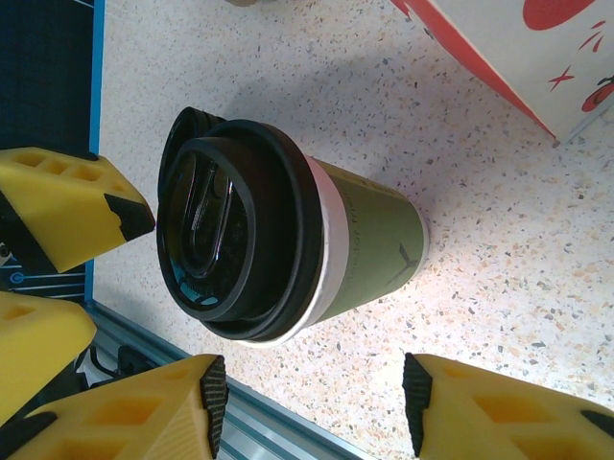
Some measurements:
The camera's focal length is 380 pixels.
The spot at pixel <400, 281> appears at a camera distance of 20.2 cm.
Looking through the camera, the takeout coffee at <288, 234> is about 12.8 cm away.
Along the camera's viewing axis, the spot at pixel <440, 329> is 21.2 cm out.
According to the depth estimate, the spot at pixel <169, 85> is 43.6 cm from the camera.
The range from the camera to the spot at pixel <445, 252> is 21.1 cm.
